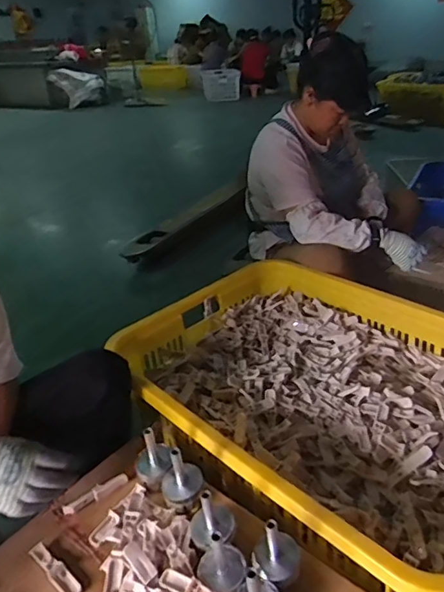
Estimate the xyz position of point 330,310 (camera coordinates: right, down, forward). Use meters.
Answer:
(0.279, 0.035, 1.250)

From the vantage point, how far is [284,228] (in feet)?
4.984

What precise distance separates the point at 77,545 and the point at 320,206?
1006 millimetres

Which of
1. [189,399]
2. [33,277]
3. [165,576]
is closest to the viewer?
[165,576]

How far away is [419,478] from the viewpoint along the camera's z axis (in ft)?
2.801

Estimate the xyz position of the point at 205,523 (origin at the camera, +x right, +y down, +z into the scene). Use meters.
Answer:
(-0.021, 0.320, 0.747)

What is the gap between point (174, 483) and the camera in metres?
0.816

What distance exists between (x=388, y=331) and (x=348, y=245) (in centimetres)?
27.2

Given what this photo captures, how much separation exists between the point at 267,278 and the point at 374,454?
0.607 metres

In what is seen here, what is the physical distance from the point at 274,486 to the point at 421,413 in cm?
37.5

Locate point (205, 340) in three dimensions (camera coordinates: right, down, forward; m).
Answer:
(-0.040, 0.108, 1.269)

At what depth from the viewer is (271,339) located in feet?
4.194

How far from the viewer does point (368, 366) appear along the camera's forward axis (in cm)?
112.2

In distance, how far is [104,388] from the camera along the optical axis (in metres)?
0.965

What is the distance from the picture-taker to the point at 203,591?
66.2cm

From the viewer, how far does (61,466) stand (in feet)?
2.609

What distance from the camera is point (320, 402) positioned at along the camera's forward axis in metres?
1.013

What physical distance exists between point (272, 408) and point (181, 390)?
0.698 ft

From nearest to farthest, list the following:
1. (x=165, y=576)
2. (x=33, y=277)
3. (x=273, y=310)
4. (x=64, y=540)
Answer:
(x=165, y=576) < (x=64, y=540) < (x=273, y=310) < (x=33, y=277)

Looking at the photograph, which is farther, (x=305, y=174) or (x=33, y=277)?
(x=33, y=277)

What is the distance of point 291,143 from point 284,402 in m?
0.799

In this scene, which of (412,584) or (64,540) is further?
(64,540)

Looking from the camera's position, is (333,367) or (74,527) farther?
(333,367)
